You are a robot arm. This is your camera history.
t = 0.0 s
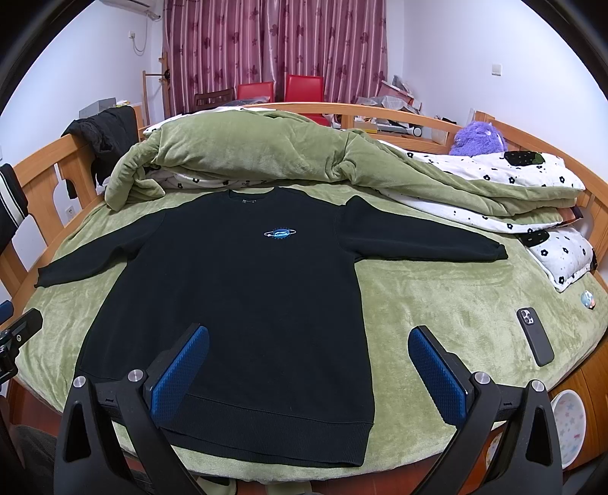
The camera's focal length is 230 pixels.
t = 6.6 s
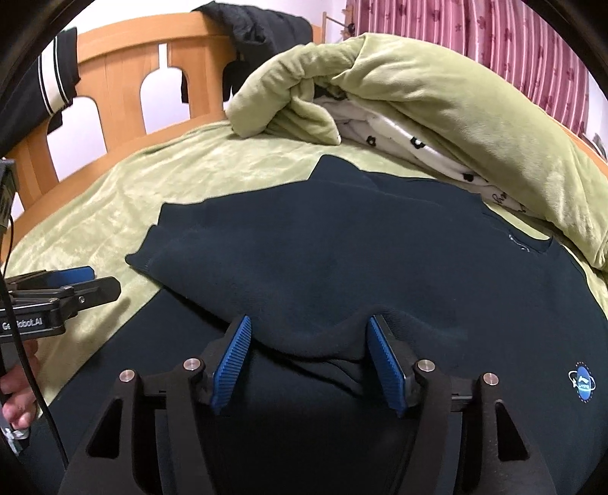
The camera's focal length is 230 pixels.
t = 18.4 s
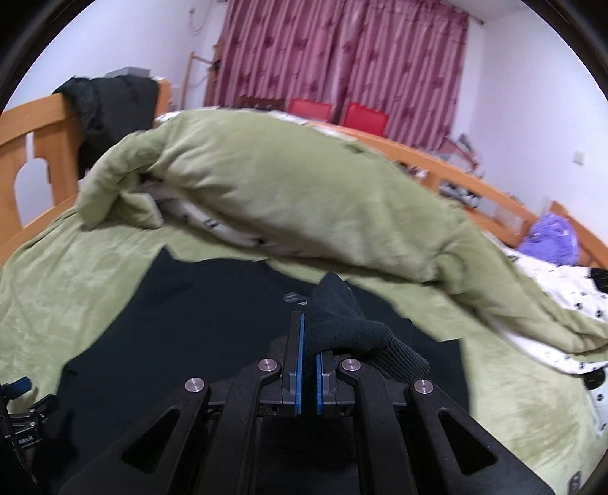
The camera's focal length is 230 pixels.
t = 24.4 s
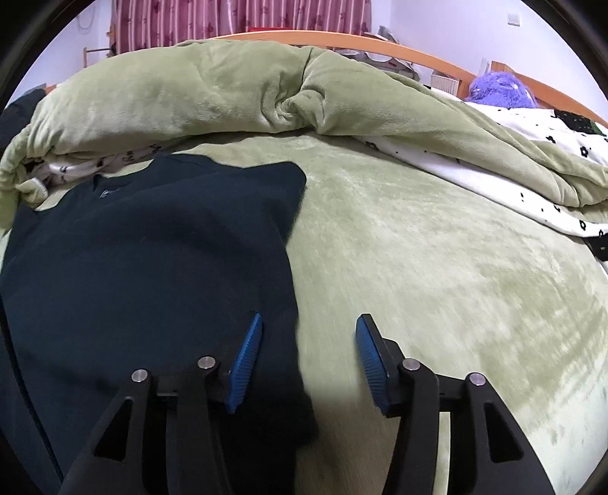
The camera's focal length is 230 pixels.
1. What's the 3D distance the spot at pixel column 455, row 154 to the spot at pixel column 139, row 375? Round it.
39 cm
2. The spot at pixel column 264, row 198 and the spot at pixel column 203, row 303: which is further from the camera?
the spot at pixel column 264, row 198
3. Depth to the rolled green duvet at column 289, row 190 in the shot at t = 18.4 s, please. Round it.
39 cm
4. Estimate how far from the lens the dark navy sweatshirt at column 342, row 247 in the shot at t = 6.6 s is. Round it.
16 cm
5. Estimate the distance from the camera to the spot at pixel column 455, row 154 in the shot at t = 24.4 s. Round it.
26 cm
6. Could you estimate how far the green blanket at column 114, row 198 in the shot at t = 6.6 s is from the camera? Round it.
28 cm
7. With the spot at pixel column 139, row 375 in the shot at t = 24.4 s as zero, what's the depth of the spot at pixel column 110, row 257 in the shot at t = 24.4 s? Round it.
8 cm
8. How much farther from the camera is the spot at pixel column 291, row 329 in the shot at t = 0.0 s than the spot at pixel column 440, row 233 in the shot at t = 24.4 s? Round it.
15 cm
